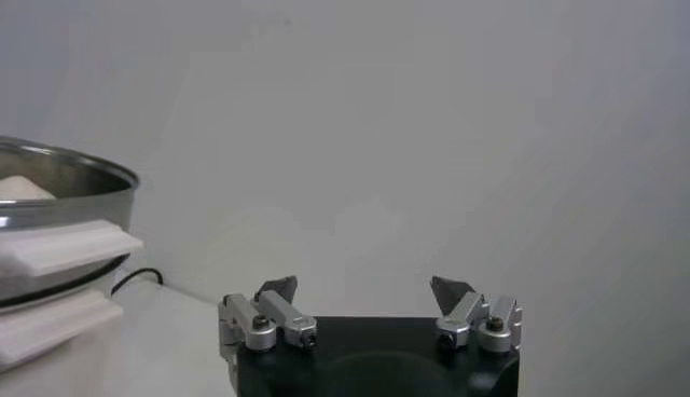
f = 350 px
What's the distance from my viewpoint to the point at (110, 26), in inches?
=> Approx. 23.9 inches.
I'm wondering how far the point at (356, 120) is from the point at (465, 346). Use inches.
=> Approx. 15.9 inches.
camera to the point at (354, 103) distance pls
Use inches.
=> Approx. 20.0 inches.
Which of the point at (356, 120) and the point at (30, 337) is at the greater distance from the camera?
=> The point at (356, 120).
Could you estimate how far the point at (494, 114) is from the camera, in inches?
=> Approx. 18.2 inches.
In terms of depth, which comes first from the camera: the point at (465, 346) or the point at (372, 97)?
=> The point at (465, 346).
What distance is there between the point at (372, 97) and the point at (494, 114), in inches?
=> Approx. 6.5 inches.
How far apart are the point at (110, 26) and the point at (354, 103) in real space, point to point, in inches?
=> Approx. 18.2 inches.
